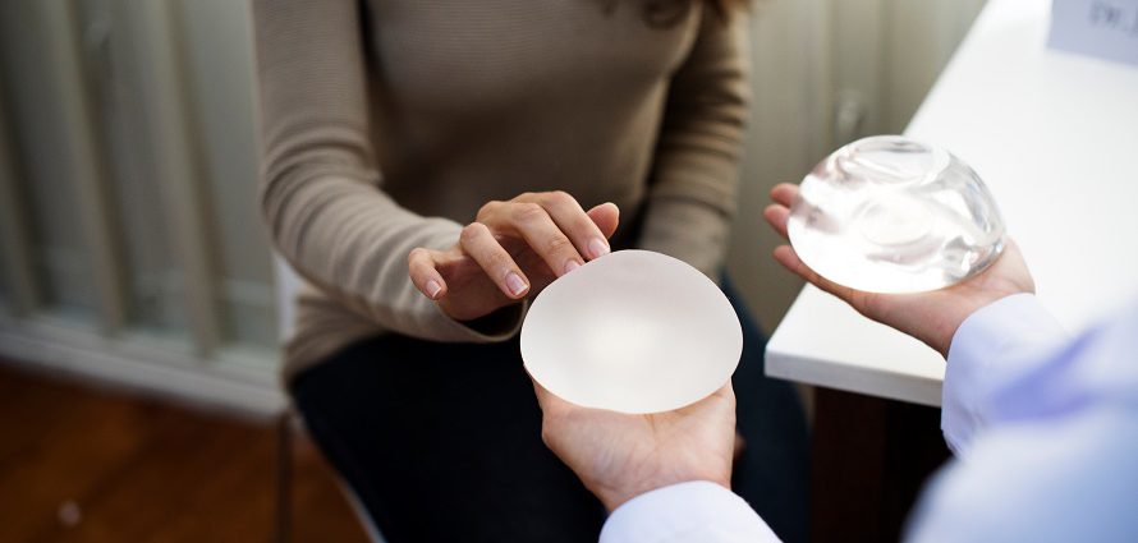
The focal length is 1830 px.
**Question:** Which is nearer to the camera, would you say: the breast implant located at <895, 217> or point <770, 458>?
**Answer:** The breast implant located at <895, 217>

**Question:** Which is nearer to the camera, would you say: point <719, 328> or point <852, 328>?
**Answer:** Point <719, 328>

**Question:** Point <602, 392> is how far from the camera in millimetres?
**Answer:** ~894mm

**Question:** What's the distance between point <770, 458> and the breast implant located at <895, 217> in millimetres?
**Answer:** ~434mm

